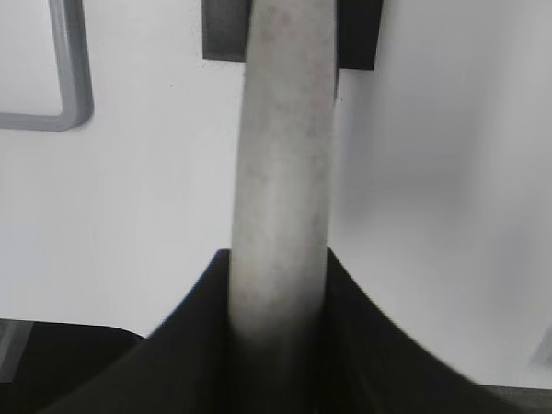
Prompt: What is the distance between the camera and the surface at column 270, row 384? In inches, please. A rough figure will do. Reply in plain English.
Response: Its depth is about 4 inches.

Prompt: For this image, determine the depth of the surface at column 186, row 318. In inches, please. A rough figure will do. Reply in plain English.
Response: Estimated at 3 inches.

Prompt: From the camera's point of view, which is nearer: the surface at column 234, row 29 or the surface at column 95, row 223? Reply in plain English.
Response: The surface at column 234, row 29 is the nearer one.

